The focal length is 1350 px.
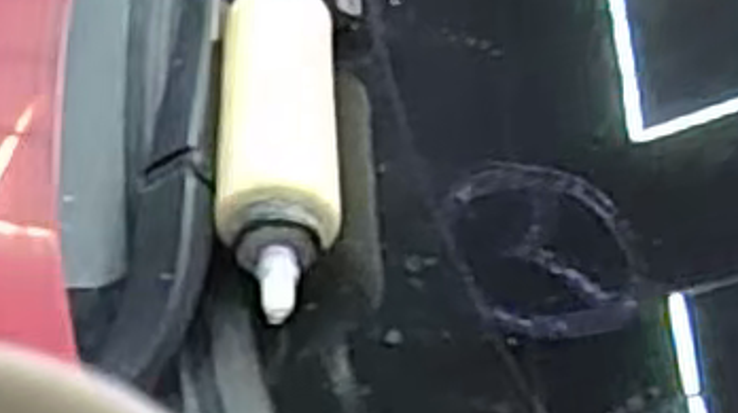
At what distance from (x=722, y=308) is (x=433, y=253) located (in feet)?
1.854

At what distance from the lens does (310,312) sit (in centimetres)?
59.1

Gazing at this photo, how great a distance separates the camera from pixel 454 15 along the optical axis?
144.3 centimetres

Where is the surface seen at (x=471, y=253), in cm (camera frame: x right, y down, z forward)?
(4.3, 1.9, 57.0)

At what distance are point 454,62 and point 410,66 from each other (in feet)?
0.158

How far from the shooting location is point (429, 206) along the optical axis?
59.2 cm

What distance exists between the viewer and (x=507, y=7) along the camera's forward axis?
1.475 meters

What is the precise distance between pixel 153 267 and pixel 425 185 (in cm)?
12.7

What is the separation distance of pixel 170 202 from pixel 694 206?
2.064ft

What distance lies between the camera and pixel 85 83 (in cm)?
79.8

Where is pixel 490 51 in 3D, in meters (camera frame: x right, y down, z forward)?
(0.131, -0.168, 1.461)

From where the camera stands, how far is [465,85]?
4.802ft

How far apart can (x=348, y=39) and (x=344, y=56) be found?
0.016m

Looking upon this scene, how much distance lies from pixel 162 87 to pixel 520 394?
25.6 centimetres

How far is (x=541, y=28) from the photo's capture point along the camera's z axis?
1.494m

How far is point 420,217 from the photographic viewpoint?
593 millimetres

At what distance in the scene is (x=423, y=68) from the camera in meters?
1.472

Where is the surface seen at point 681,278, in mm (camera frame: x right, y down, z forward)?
(251, 57, 1105)
